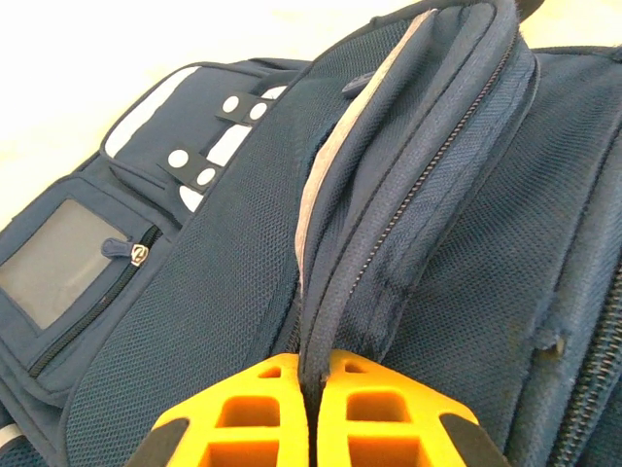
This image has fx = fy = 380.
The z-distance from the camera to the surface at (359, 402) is 72mm.
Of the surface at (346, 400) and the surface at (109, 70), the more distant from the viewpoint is the surface at (109, 70).
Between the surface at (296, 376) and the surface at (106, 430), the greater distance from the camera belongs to the surface at (106, 430).
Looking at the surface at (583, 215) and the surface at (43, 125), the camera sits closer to the surface at (583, 215).
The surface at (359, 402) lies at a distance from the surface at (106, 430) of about 107mm.
